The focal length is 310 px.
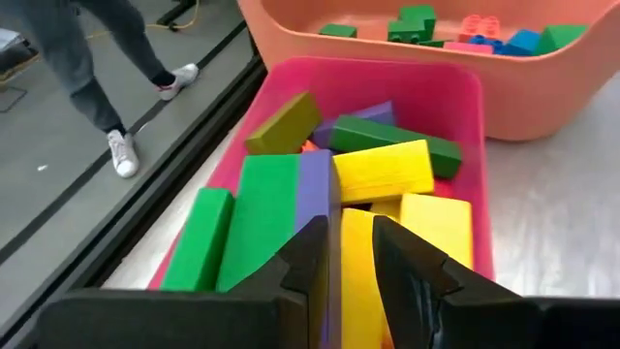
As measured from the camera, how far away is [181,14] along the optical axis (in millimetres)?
2428

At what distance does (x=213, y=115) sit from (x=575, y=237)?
0.875 feet

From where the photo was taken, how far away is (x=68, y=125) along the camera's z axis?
1657mm

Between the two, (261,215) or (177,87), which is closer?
(261,215)

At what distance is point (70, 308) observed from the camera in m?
0.035

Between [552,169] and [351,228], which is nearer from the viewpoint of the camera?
[351,228]

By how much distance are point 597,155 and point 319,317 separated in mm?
241

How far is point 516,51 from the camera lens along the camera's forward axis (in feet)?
0.805

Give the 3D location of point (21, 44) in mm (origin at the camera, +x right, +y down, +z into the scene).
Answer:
(-1992, -915, 2131)

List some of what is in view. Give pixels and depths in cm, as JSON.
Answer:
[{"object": "pink tray", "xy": [465, 145], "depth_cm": 17.3}]

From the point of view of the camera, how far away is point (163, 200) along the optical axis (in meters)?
0.225

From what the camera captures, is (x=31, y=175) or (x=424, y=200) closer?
(x=424, y=200)

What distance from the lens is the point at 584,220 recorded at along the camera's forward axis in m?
0.189

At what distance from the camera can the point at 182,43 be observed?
213.5cm

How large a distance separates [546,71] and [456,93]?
4.5 centimetres

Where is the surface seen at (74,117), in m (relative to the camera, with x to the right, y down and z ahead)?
(-1.304, -0.328, 1.695)

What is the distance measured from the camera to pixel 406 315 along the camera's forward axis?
76 mm

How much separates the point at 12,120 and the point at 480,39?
2341mm
